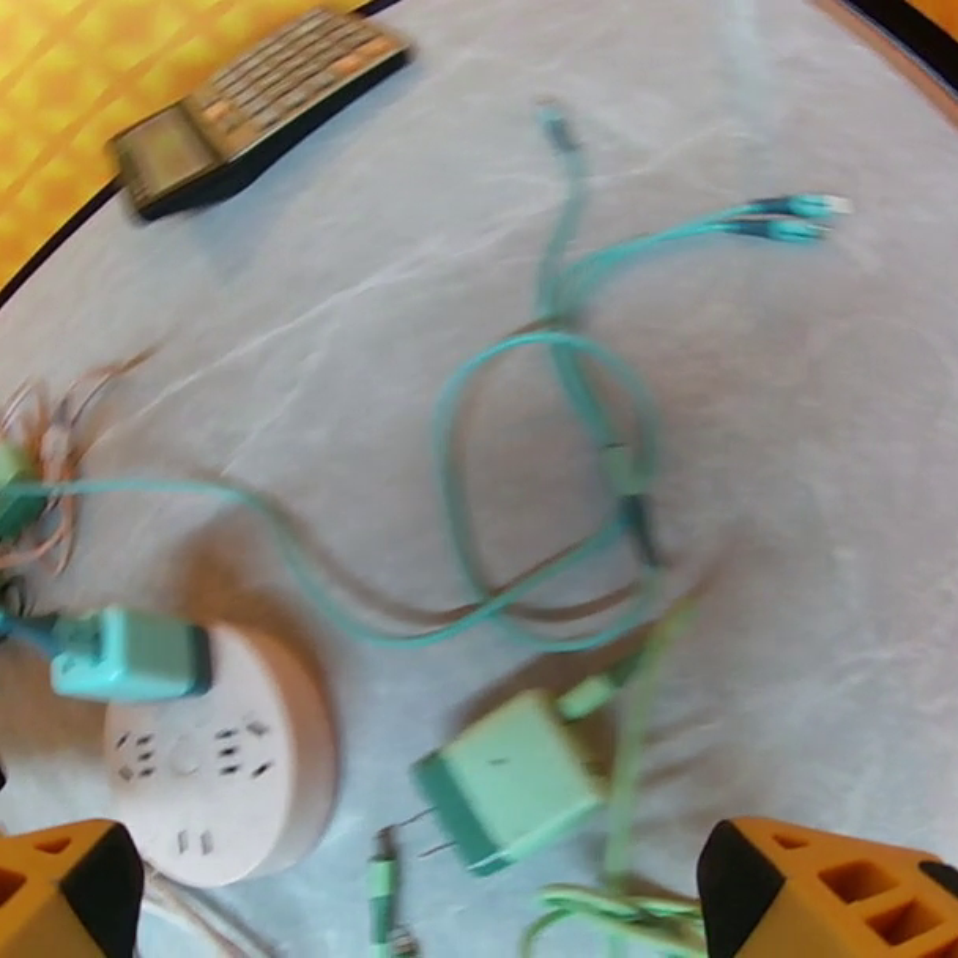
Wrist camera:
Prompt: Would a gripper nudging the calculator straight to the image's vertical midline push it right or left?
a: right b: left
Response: a

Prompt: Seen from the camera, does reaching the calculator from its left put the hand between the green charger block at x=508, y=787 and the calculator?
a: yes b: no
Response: b

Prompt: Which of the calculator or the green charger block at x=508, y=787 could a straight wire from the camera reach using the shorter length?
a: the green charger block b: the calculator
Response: a

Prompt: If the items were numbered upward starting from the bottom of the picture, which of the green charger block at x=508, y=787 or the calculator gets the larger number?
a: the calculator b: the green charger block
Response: a

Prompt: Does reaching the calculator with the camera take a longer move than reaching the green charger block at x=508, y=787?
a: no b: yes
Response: b

